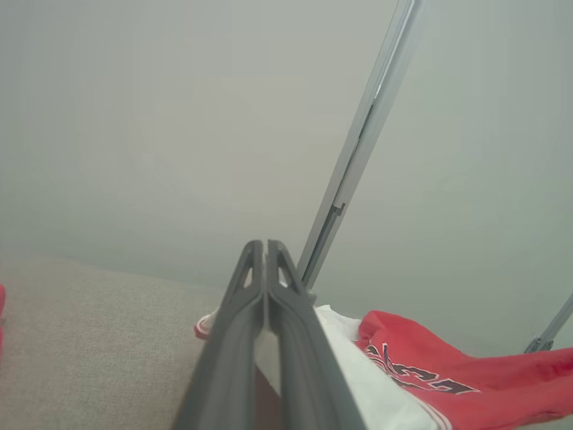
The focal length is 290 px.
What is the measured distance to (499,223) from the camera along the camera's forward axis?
85.4cm

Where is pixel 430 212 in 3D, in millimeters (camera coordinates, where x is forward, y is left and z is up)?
(803, -384, 7)

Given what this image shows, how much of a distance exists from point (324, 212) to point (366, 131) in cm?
21.4

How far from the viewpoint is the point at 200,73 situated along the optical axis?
1.880 feet

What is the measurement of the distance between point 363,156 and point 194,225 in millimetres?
433

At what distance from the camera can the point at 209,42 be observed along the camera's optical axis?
56.0 cm

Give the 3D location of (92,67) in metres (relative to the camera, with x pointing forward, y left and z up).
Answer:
(0.521, 0.357, 0.273)

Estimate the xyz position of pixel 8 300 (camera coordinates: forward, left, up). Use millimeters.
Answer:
(282, 294, -91)

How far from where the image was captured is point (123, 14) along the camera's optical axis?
509mm

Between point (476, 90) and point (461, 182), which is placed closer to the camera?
point (476, 90)

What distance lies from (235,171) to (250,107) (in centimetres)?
13.8

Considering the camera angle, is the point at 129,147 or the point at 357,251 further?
the point at 357,251

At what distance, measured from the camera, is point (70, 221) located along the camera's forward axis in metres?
0.596

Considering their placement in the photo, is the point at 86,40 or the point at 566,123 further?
the point at 566,123

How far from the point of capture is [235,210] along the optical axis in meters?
0.682

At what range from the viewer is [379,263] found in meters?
0.829

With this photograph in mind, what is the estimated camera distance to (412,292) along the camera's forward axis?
88.3 centimetres

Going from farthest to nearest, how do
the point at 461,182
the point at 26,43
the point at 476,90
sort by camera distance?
the point at 461,182 > the point at 476,90 > the point at 26,43

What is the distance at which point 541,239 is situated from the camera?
90.0cm

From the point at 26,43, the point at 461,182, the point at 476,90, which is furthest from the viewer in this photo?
the point at 461,182

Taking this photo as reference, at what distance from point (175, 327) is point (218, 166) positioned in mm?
390

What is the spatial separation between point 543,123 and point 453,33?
35.8cm

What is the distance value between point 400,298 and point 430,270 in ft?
0.394
